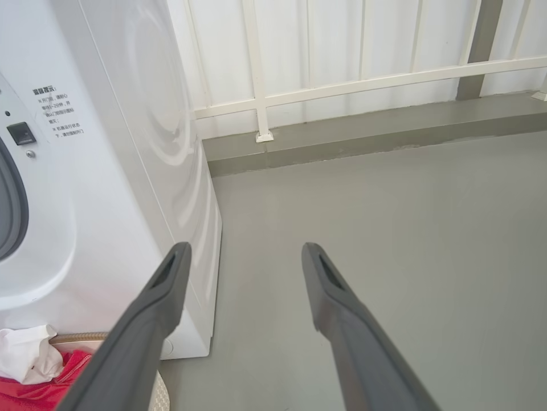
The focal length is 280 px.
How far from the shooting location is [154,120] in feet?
1.337

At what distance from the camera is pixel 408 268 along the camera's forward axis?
68.4 cm

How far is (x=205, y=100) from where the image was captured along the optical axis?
1244 millimetres

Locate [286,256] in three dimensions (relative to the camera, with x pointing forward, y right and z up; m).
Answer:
(0.760, 0.034, -0.136)

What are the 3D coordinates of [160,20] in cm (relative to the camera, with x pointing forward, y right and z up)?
(52.5, -21.3, 35.0)

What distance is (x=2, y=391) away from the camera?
0.351m

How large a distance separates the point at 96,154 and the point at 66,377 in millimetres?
394

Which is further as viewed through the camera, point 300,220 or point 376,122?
point 376,122

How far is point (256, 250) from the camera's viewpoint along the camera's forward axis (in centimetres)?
79.1

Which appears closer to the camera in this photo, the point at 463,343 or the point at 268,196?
the point at 463,343

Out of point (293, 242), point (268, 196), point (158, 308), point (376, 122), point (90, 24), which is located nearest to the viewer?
point (158, 308)

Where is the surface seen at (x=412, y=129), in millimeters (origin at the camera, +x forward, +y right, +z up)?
(1175, 532, 290)

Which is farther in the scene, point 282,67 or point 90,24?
point 282,67

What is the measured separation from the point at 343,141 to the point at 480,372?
0.881 m

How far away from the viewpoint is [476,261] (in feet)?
2.232

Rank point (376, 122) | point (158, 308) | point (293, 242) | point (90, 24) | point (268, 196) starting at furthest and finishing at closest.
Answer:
1. point (376, 122)
2. point (268, 196)
3. point (293, 242)
4. point (90, 24)
5. point (158, 308)

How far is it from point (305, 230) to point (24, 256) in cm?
66.5

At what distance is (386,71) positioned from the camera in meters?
1.250

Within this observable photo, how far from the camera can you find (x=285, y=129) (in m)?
1.375

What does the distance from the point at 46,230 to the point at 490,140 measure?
143.3cm

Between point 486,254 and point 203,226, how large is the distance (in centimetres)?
66.2

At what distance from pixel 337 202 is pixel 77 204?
77.7cm

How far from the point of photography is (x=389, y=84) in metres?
1.247
